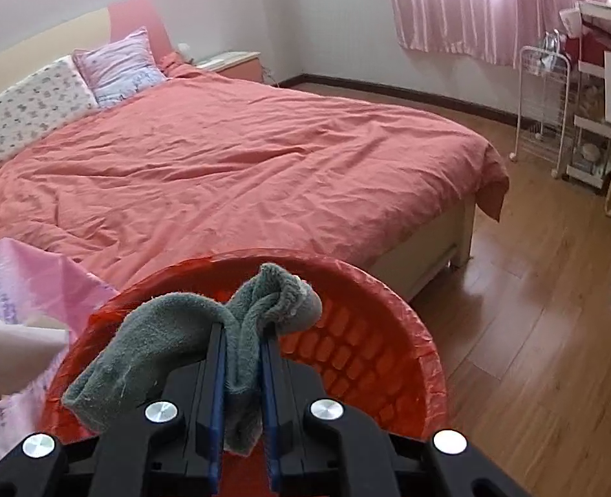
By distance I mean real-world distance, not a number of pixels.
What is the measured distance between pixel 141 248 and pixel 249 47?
8.000ft

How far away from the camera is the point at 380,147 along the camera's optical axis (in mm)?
1004

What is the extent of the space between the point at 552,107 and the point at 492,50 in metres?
0.454

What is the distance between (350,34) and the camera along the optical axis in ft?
8.505

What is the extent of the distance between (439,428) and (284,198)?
0.708 metres

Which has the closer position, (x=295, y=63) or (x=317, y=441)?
(x=317, y=441)

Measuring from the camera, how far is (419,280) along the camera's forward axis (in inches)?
45.35

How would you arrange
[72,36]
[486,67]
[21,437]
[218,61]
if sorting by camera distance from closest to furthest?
[21,437], [72,36], [486,67], [218,61]

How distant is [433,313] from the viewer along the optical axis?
1183mm

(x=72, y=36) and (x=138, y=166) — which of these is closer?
(x=138, y=166)

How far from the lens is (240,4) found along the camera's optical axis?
2.518 metres

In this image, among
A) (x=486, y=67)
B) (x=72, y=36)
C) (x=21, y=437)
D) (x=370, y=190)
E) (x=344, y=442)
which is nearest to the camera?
(x=344, y=442)

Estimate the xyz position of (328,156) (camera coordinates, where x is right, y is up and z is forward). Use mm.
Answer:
(62, 232, 997)

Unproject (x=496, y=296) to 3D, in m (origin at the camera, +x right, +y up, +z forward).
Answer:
(0.627, -0.157, 1.188)

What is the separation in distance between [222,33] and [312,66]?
0.807m

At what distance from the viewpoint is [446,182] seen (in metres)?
0.935

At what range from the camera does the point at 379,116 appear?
45.04 inches

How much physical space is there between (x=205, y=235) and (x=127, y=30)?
194.6 centimetres

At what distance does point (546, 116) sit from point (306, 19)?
1.931 m

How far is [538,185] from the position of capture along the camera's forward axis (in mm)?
1616

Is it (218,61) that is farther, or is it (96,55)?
(218,61)

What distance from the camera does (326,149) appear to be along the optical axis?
1.043 meters

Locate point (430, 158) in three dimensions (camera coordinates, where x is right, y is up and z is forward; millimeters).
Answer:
(315, 217, 944)
